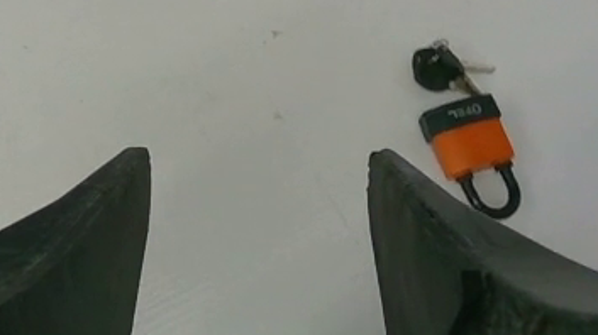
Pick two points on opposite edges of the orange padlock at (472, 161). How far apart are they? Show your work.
Real span ≈ 4.2 cm
Edge pixels: (445, 171), (512, 148)
Span in the image = √((512 - 445)² + (171 - 148)²) = 71 px
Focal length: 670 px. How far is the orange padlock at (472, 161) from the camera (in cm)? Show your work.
Depth = focal length · real span / span in the image = 670 · 4.2 / 71 = 39.6 cm
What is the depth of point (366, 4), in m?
0.456
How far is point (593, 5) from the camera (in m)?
0.457
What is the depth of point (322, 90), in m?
0.424
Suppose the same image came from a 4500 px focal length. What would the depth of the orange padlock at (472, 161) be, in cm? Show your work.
Depth = focal length · real span / span in the image = 4500 · 4.2 / 71 = 266.2 cm
